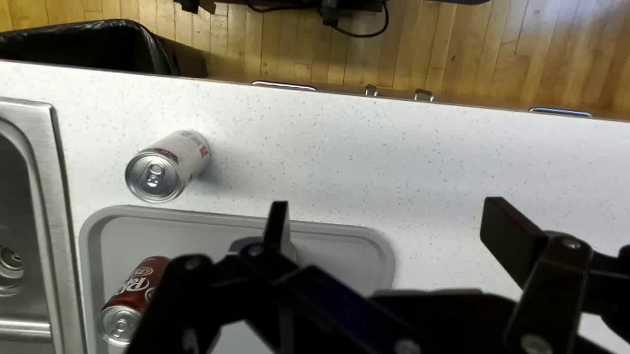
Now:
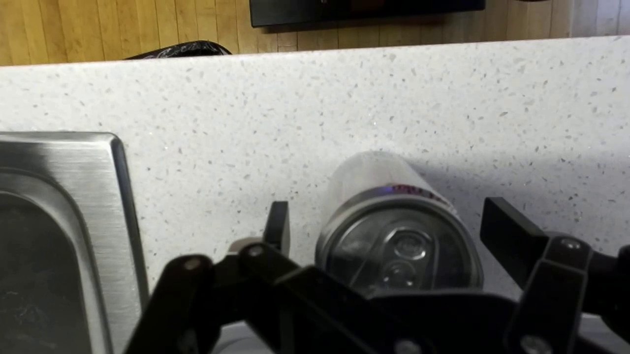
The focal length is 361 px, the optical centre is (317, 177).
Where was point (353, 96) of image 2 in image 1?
[178, 101]
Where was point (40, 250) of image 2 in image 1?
[6, 161]
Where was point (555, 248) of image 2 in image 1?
on the gripper
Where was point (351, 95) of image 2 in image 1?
[177, 101]
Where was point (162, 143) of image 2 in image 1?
[77, 112]
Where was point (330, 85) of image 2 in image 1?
[166, 94]
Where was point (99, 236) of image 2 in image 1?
[41, 157]
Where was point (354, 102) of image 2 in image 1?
[178, 104]
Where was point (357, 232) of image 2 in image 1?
[141, 163]
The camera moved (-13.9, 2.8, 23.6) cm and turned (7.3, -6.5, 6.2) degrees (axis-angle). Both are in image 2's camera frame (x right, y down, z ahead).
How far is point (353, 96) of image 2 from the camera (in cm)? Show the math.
In image 1: (178, 101)
Lens distortion: small
With the camera's turn undone = (178, 101) rotated by (-7.3, 6.5, -6.2) degrees = (220, 162)
Disparity in x = 220 - 353 = -133 px
Pixels from centre = 220 - 317 = -97 px
Depth = (focal length × move right - pixels from centre × move ahead) / disparity = (361 × (-13.9) - (-97) × 23.6) / (-133) = (-5017.9 - (-2289.2)) / (-133) = -2728.7 / (-133) = 20.5 cm
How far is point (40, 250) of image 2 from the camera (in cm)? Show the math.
In image 1: (6, 161)
Lens distortion: small
With the camera's turn undone = (6, 161) rotated by (-7.3, 6.5, -6.2) degrees = (72, 236)
Disparity in x = 72 - 40 = 32 px
Pixels from centre = 72 - 317 = -245 px
Depth = (focal length × move right - pixels from centre × move ahead) / disparity = (361 × (-13.9) - (-245) × 23.6) / 32 = (-5017.9 - (-5782)) / 32 = 764.1 / 32 = 23.9 cm
